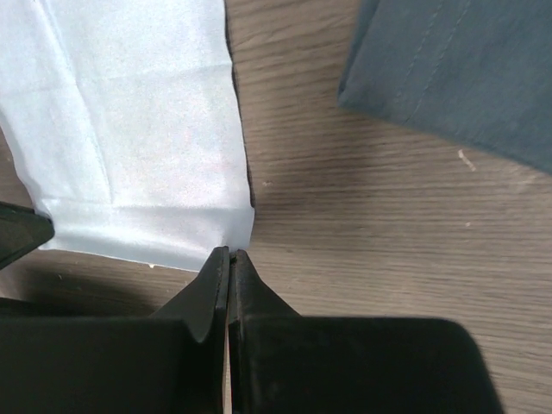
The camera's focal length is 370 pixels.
- I'd like the distance from the camera to the spot at (421,304). (Unit: centimetres) No need to be exact. Leave out the unit.
= 15
- What depth would a depth sensor at the camera report for the spot at (191,136) in centimetres? No need to be exact. Leave out the unit.
= 14
- Which one is closer to the lens, the spot at (260,52) or the spot at (104,265), in this image?
= spot at (260,52)
- quick q: the spot at (69,147) under 28 cm from the cam? Write 1 for yes and 0 for no.
= 1
- Estimate the distance between the camera and the spot at (322,281). (Unit: centimetres) No need to be exact. Leave out the unit.
= 16
